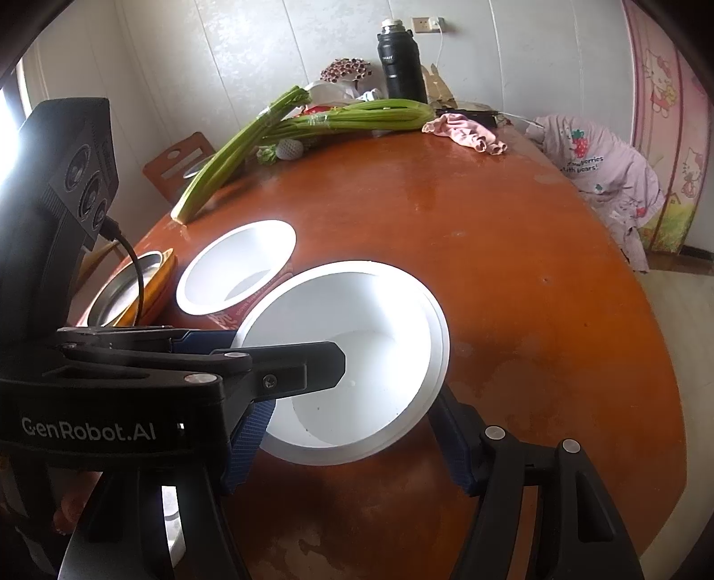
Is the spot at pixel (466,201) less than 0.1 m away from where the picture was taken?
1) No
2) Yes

1

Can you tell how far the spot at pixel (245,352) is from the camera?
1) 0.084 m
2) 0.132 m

1

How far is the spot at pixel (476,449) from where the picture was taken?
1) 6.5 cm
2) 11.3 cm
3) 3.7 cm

1

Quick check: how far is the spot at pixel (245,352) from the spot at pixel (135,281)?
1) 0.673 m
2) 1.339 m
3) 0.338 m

3

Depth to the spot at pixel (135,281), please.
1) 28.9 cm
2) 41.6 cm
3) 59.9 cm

1

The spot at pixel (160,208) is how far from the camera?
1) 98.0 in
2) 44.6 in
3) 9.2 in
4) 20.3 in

2

